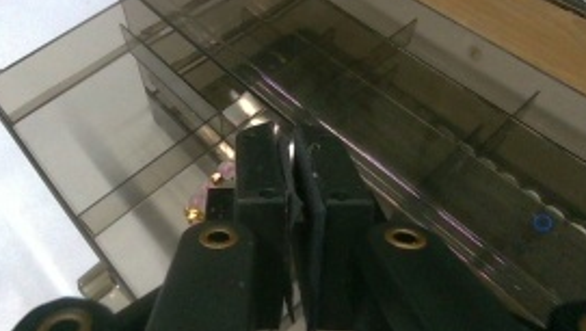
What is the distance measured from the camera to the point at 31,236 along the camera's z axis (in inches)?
9.45

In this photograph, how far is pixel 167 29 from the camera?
7.75 inches

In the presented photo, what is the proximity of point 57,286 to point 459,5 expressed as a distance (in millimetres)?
245

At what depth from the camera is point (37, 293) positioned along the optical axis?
225 mm

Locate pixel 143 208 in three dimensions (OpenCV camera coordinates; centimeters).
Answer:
(-8.3, 2.4, 25.4)

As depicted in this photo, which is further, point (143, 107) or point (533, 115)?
point (143, 107)

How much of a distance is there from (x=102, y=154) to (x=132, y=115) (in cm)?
3.3

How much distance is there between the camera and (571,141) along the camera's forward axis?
0.234m

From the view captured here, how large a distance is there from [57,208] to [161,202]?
0.058 meters

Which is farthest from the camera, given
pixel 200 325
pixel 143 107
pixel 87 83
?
pixel 143 107

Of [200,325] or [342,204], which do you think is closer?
[200,325]

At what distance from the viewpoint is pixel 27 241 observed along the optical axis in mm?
239

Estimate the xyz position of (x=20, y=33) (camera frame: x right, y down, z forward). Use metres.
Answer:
(-0.205, -0.099, 0.327)

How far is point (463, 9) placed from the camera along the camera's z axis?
0.239m

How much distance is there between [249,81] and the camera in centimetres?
17.3

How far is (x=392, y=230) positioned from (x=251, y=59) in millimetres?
117

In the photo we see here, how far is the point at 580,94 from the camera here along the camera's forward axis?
0.715 feet

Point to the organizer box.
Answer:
(383, 85)
